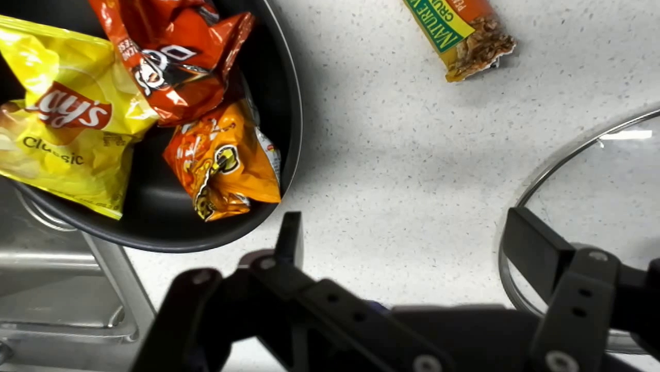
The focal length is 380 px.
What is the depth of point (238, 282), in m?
0.115
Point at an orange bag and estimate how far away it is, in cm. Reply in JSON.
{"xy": [242, 160], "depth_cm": 26.8}
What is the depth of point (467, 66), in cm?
25.9
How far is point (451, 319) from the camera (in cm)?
9.4
